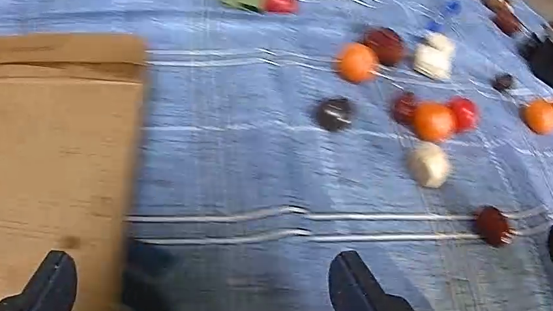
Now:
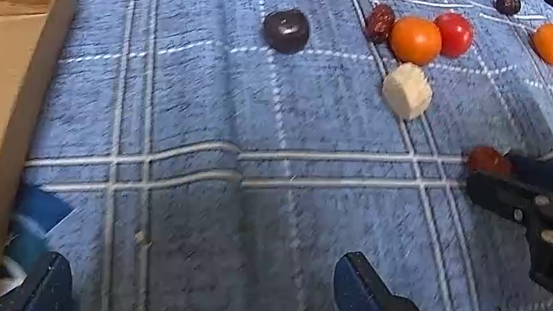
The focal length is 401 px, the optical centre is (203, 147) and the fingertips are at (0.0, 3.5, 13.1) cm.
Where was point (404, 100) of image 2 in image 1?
[426, 172]
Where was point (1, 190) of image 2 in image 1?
[109, 242]
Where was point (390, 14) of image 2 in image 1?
[412, 100]
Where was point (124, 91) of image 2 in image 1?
[205, 160]
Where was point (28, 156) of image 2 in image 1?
[126, 212]
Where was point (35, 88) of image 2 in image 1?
[130, 153]
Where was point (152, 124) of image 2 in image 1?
[233, 190]
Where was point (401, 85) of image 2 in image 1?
[423, 160]
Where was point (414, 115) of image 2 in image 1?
[432, 183]
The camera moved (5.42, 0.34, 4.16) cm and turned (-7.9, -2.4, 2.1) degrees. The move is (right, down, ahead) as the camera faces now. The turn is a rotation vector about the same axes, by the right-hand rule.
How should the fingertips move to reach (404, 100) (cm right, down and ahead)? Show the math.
Same point in image 1: (426, 172)
Lens distortion: too large to triangulate
Depth by eye ≈ 18.6 cm
Right of the camera ≈ 10.3 cm
Down from the camera ≈ -2.4 cm
From the fingertips = (right, down, depth) - fingertips = (10.3, -2.4, 18.6) - (0.0, 3.5, 13.1) = (10.3, -5.9, 5.5) cm
Is that point where the fingertips would close? no
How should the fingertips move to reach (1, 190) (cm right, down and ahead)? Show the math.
Same point in image 1: (109, 242)
Lens distortion: too large to triangulate
Depth by eye ≈ 15.4 cm
Right of the camera ≈ -8.6 cm
Down from the camera ≈ 1.8 cm
From the fingertips = (right, down, depth) - fingertips = (-8.6, 1.8, 15.4) - (0.0, 3.5, 13.1) = (-8.6, -1.7, 2.3) cm
Is that point where the fingertips would close? no
